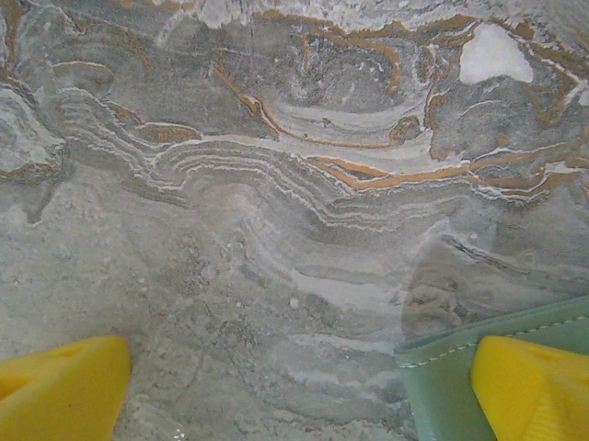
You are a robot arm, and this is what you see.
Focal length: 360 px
L/R offset to the green wallet from the tips, in m? Use signs: + is right.
+0.034

how far up or down should you move the gripper, in its own frame, to line up on the green wallet, in m? Count down as positive.
+0.001

